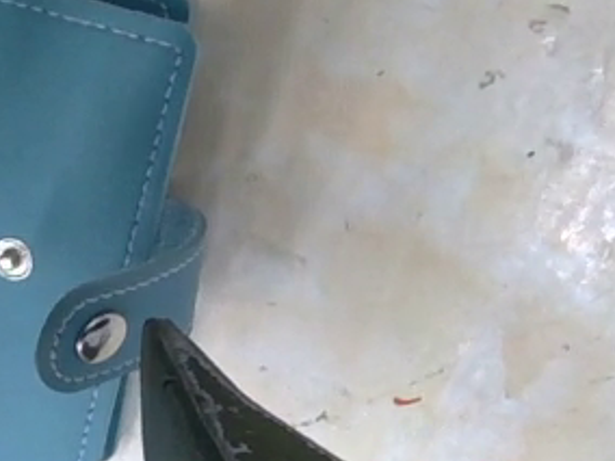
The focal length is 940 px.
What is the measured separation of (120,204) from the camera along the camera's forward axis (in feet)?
0.549

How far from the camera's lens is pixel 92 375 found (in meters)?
0.169

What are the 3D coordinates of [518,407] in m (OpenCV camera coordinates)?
(0.038, 0.034, 0.194)

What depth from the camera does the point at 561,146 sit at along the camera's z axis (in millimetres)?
176

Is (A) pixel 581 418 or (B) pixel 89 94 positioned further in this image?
(A) pixel 581 418

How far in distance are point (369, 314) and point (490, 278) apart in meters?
0.023

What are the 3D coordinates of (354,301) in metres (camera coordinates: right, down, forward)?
(0.008, 0.014, 0.190)

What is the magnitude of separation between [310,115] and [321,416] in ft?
0.207

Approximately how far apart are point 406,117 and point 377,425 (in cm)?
6.3

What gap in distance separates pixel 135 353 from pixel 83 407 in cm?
2.0

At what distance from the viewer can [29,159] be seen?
167 mm

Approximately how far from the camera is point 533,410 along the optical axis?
194mm

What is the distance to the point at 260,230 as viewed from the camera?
7.34 inches

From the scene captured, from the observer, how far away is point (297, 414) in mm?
200

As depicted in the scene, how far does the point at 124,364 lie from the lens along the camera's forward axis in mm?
174

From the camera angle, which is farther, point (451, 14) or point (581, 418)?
point (581, 418)
